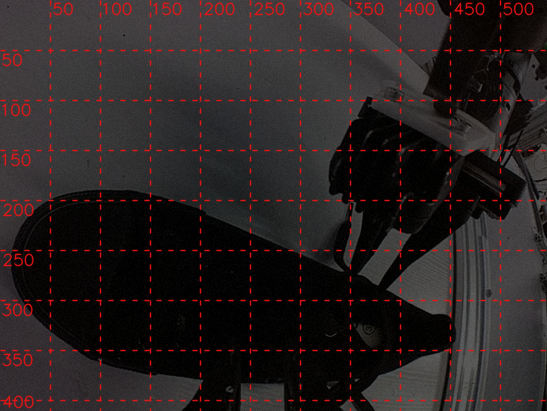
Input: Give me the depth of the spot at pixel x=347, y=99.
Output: About 30.3 centimeters
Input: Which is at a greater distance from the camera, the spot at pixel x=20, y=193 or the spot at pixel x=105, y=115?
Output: The spot at pixel x=105, y=115
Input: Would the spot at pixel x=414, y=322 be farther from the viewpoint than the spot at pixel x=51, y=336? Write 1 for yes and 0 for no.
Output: 1
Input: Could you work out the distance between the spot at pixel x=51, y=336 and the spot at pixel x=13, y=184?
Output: About 9.0 centimeters
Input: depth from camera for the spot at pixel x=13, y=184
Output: About 12.7 centimeters
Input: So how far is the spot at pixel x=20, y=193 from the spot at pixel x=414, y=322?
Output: About 24.7 centimeters
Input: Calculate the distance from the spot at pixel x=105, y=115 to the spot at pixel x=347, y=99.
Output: About 24.5 centimeters
